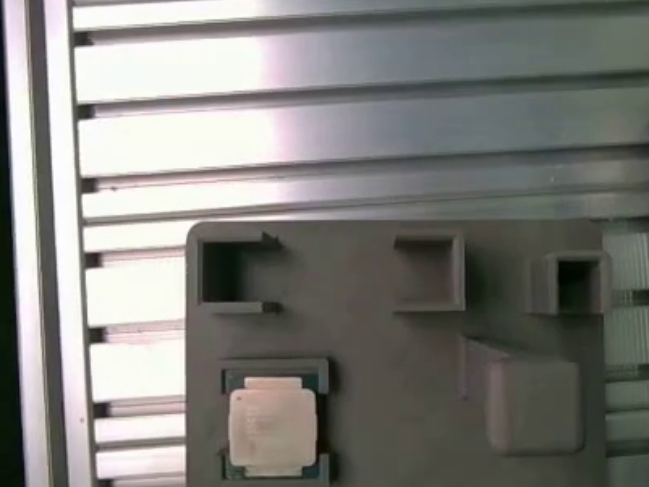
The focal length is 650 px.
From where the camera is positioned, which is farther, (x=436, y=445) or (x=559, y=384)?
(x=436, y=445)

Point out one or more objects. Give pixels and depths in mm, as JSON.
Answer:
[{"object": "grey plastic fixture", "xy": [366, 369], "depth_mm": 330}]

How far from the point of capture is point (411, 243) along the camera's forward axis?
0.314 meters

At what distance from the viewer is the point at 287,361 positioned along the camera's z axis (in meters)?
0.323

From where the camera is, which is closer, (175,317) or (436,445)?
(436,445)

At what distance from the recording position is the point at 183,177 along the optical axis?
0.355 metres

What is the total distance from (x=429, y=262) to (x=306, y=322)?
7.1 cm

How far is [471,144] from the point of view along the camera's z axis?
342 millimetres

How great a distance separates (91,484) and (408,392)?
174 millimetres

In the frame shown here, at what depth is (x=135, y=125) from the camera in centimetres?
36.0

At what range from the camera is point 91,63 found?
0.365m

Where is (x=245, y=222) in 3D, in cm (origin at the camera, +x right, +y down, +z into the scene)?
(-4.1, -1.1, 34.4)

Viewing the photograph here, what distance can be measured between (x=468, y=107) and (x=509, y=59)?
3.5 centimetres

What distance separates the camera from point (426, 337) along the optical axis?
1.079ft

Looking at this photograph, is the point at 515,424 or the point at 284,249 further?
the point at 284,249

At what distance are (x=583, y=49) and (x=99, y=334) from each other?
0.302 meters

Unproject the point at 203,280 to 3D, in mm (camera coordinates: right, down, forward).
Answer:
(-56, 18, 306)

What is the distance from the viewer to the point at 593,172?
1.099 ft
